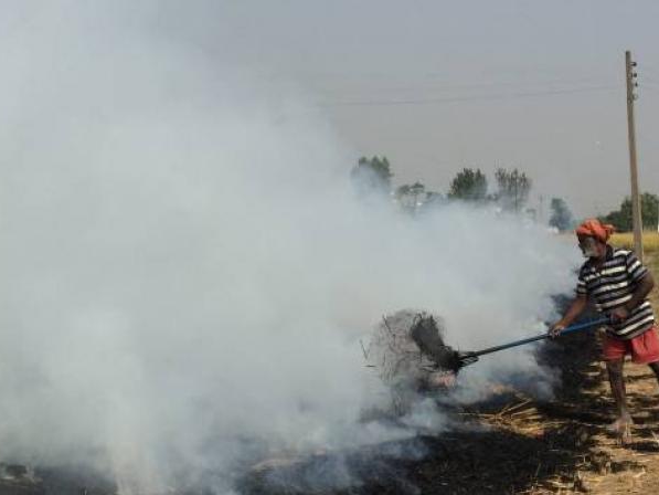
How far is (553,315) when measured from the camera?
16146 millimetres

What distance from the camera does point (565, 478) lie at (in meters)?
5.97

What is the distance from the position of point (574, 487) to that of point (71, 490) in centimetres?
340

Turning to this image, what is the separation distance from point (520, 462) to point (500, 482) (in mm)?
561

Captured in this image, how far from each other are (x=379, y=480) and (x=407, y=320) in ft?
7.65

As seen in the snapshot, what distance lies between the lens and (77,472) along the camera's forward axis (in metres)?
5.38

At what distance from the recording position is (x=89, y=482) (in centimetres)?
526

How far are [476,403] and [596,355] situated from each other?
15.0ft

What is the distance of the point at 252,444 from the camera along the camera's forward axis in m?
6.20

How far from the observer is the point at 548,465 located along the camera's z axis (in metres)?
6.28

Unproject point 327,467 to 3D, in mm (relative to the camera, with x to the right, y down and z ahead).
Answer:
(-17, 1560, 5854)

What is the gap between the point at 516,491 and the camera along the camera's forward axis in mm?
5684

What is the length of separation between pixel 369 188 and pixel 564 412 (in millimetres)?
5140

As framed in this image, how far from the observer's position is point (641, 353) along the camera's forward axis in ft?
23.7

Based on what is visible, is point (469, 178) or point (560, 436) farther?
point (469, 178)

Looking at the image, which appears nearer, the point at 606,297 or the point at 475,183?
the point at 606,297

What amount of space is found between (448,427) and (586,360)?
504cm

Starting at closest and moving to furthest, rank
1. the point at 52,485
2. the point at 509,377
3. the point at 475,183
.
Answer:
1. the point at 52,485
2. the point at 509,377
3. the point at 475,183

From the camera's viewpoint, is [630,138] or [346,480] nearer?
[346,480]

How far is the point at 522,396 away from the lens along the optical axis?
348 inches

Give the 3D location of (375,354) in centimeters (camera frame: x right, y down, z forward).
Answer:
(43, 100, 774)

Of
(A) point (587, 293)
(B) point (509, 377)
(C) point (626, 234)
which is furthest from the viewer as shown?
(C) point (626, 234)

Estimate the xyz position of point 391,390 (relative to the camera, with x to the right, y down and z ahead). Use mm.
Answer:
(566, 1314, 7622)
